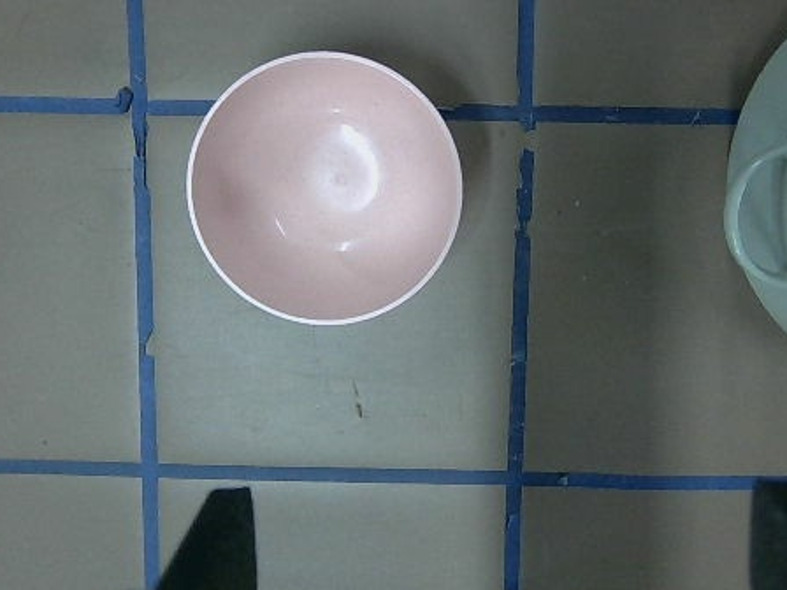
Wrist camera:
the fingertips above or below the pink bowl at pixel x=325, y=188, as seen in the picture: below
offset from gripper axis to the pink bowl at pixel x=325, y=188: left 8 centimetres and up 3 centimetres
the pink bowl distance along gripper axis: 35 centimetres
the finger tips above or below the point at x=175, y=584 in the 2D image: above
